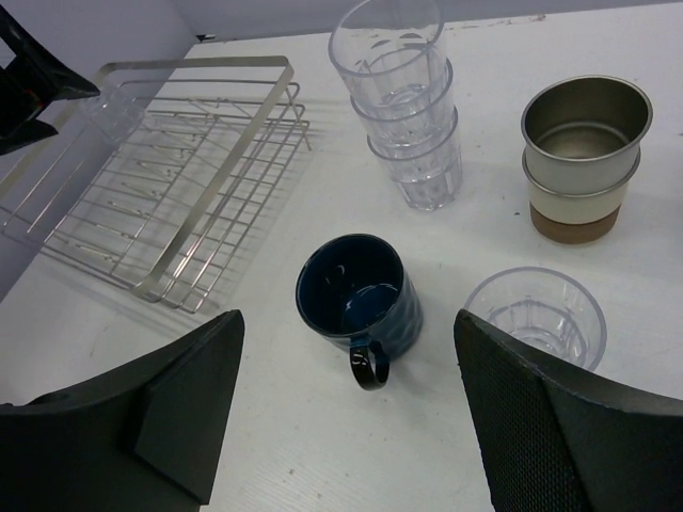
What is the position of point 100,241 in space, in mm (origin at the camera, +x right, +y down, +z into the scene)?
(-370, -31, 618)

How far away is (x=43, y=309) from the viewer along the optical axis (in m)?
0.592

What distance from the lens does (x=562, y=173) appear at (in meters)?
0.277

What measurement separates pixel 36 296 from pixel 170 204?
24.5cm

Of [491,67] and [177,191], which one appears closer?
[491,67]

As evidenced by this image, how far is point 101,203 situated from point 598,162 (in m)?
0.692

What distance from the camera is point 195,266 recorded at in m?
0.518

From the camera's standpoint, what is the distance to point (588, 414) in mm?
70

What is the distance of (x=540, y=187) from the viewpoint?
0.305 meters

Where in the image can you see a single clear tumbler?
(538, 314)

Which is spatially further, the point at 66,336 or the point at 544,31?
the point at 66,336

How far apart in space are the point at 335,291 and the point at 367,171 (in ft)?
0.573

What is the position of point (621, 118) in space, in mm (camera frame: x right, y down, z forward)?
(186, -99, 284)

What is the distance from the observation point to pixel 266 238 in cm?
49.6

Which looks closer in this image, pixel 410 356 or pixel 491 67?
pixel 410 356

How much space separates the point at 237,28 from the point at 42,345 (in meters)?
0.645

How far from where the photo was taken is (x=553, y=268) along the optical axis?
35.3 cm

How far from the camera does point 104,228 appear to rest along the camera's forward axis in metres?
0.631
